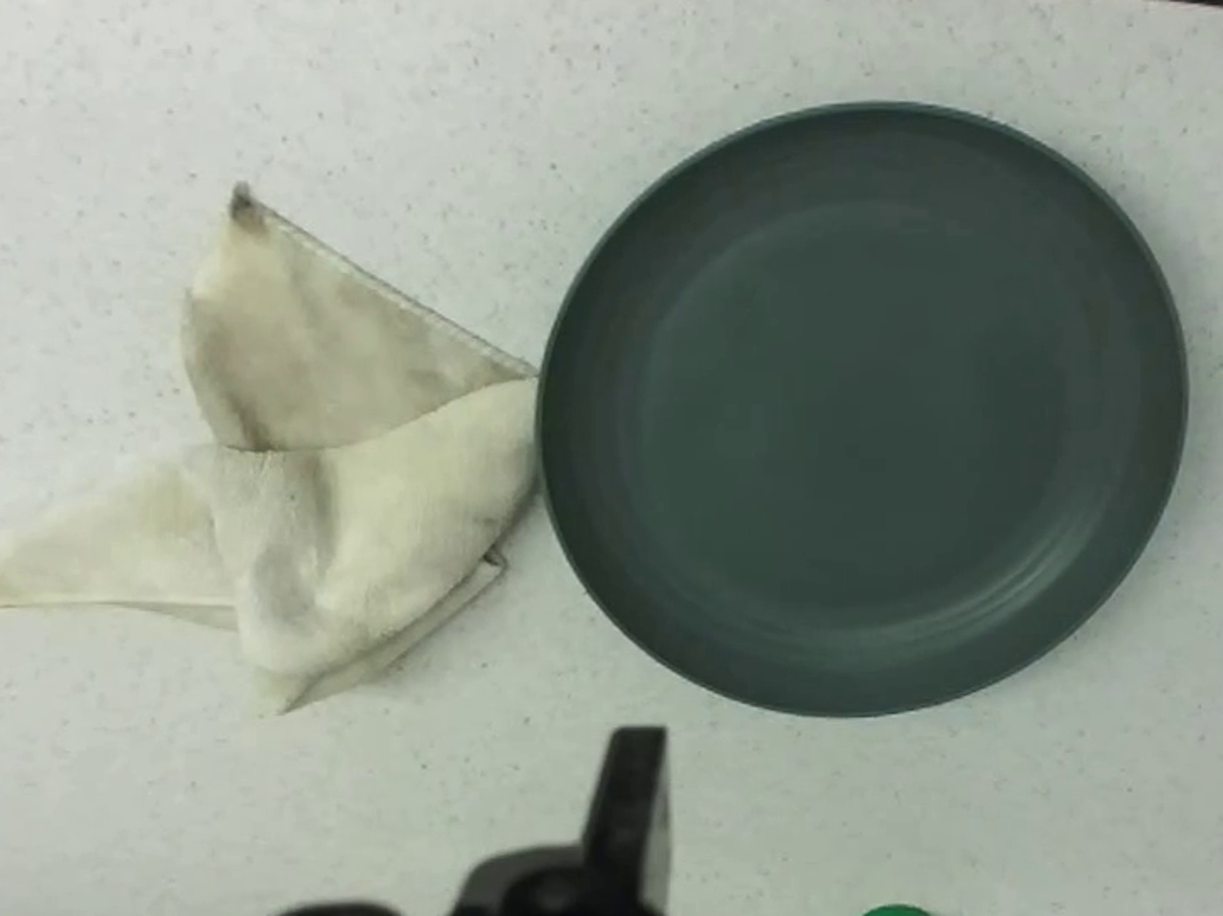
width of the dark green round plate: 25.5 cm
d(the dark green round plate at pixel (859,406), the beige-grey cloth at pixel (314,532)): 22.2 cm
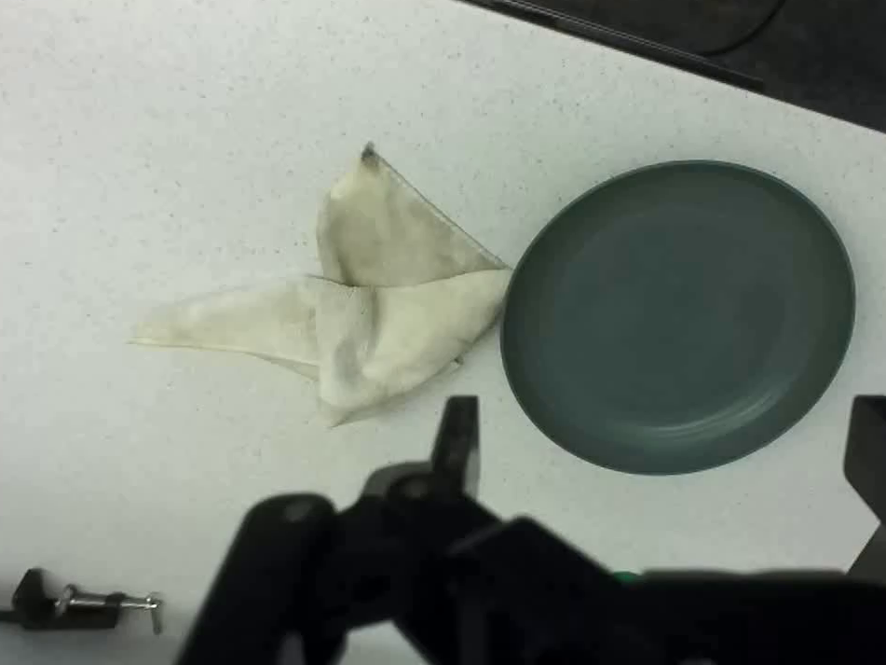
d(the beige-grey cloth at pixel (369,327), the dark green round plate at pixel (679,307)): 22.7 cm
